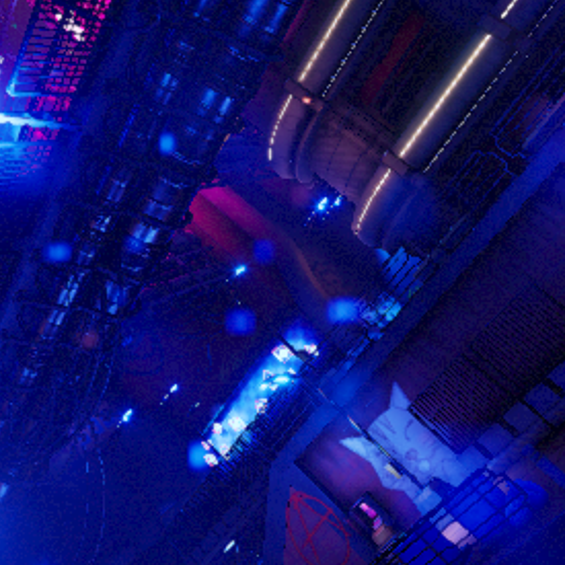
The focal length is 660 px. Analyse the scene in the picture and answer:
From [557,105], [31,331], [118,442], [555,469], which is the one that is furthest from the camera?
[118,442]

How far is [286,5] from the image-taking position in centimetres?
1456

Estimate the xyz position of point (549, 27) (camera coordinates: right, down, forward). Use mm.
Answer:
(7880, -7747, 21417)

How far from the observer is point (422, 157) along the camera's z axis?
2346 cm

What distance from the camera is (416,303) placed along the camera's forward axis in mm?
18980

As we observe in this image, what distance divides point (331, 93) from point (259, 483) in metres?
17.9

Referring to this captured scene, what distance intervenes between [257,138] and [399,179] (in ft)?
41.9

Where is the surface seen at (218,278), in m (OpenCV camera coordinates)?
(-3.66, -0.24, 35.75)

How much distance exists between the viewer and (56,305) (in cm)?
1762

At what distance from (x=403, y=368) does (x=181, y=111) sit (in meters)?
9.85

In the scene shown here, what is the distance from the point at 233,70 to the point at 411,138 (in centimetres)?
986

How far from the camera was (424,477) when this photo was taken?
2030 cm

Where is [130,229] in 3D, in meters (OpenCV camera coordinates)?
(-4.15, -1.44, 17.25)

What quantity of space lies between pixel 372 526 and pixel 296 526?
9.35 feet

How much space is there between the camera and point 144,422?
40561mm

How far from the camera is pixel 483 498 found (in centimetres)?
1363

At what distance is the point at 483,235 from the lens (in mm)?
17789

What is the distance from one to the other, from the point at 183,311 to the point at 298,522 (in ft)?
46.6

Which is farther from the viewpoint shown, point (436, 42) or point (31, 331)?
point (436, 42)

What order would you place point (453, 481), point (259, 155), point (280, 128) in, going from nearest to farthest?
point (453, 481), point (280, 128), point (259, 155)

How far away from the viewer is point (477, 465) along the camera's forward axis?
18873mm

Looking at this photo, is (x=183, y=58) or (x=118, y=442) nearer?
(x=183, y=58)

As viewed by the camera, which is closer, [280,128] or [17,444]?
[17,444]
